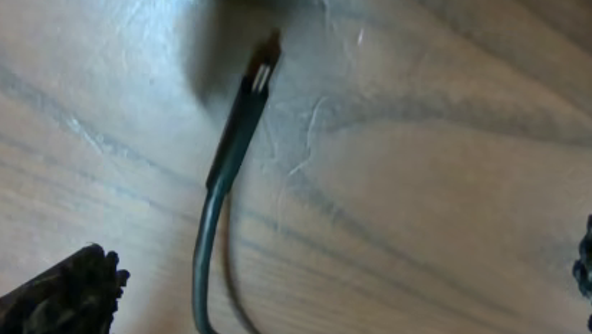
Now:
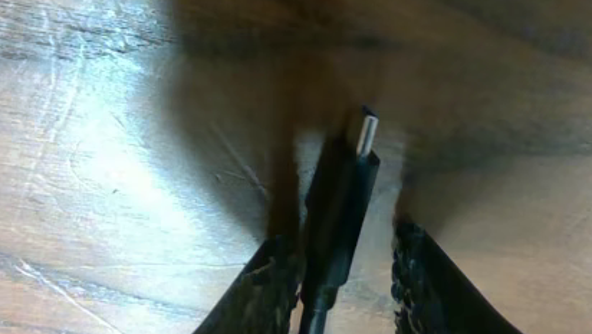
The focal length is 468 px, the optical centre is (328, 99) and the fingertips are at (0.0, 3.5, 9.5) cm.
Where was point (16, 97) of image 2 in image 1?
out of view
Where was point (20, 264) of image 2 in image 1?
[71, 119]
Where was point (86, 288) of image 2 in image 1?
[114, 147]
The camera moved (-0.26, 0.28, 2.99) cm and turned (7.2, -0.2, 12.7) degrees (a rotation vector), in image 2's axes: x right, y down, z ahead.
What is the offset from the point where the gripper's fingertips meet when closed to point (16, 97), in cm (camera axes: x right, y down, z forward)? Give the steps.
Same point in image 1: out of view, so can't triangulate
Estimated depth ~ 7.5 cm
Right of the camera = (x - centre x) * depth / focal length = (16 - 328) * 7.5 / 468 = -5.0 cm
Down from the camera = (y - centre y) * depth / focal length = (97 - 99) * 7.5 / 468 = 0.0 cm
Offset = (right, down, depth) - fingertips = (-5.0, 0.0, 7.5) - (0.0, 3.5, 9.5) = (-5.0, -3.5, -2.0) cm
Between the fingers? no
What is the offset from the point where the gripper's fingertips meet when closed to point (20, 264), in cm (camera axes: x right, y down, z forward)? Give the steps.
Same point in image 1: (71, 119)
Lens distortion: small
Without the rotation = (71, 119) rotated by (-7.2, 0.2, -12.7) degrees = (85, 235)
Parallax in x = 85 - 20 = 65 px
Pixels from centre = 85 - 328 = -243 px
Depth = (focal length * move right - pixels from centre * move ahead) / parallax = (468 * (-0.26) - (-243) * 2.99) / 65 = (-121.68 - (-726.57)) / 65 = 604.89 / 65 = 9.3 cm
Right of the camera = (x - centre x) * depth / focal length = (20 - 328) * 9.3 / 468 = -6.1 cm
Down from the camera = (y - centre y) * depth / focal length = (264 - 99) * 9.3 / 468 = 3.3 cm
Offset = (right, down, depth) - fingertips = (-6.1, 3.3, 9.3) - (0.0, 3.5, 9.5) = (-6.1, -0.2, -0.2) cm
Between the fingers? no
